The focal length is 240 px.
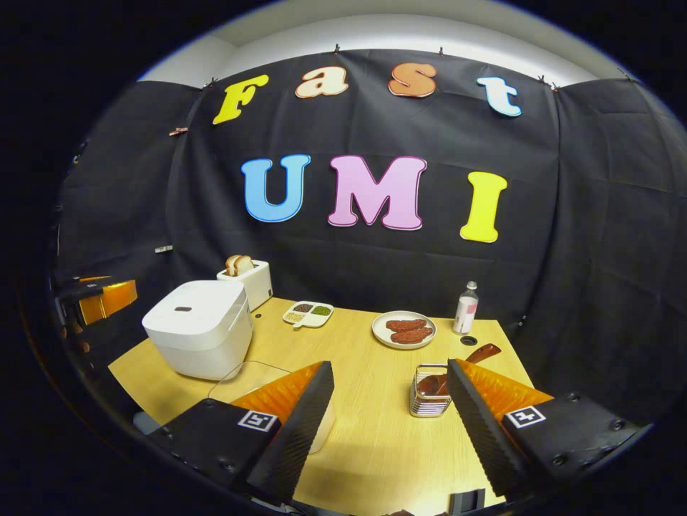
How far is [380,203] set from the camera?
82.5 centimetres

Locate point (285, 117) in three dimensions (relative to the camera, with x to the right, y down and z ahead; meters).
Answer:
(-0.278, -0.659, 0.769)

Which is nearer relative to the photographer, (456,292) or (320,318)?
(320,318)

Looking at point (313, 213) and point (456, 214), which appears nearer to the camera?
point (456, 214)

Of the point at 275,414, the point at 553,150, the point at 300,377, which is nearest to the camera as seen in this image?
the point at 275,414

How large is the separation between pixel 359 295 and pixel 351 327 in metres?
0.239

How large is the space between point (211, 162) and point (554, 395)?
190.4 centimetres

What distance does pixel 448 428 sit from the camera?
292 mm

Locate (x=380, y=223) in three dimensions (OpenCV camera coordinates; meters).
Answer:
(0.136, -0.149, 0.847)

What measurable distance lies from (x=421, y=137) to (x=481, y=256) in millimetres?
588

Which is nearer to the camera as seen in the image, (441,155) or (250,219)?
(441,155)

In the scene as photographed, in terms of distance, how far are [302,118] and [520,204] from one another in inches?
38.76

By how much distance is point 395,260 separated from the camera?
0.873 meters

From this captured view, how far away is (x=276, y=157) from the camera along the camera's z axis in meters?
0.835

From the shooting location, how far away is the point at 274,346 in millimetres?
621

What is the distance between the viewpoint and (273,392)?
0.321ft

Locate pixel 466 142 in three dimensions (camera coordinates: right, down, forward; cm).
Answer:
(45.0, -51.8, 68.9)

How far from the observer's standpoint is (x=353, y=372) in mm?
514

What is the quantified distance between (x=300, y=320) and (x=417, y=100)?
1051 millimetres

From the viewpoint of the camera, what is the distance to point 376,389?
1.464ft

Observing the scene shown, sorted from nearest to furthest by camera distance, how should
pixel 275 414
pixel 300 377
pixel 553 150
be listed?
1. pixel 275 414
2. pixel 300 377
3. pixel 553 150

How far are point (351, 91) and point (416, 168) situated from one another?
490 mm

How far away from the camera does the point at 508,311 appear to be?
0.828 metres
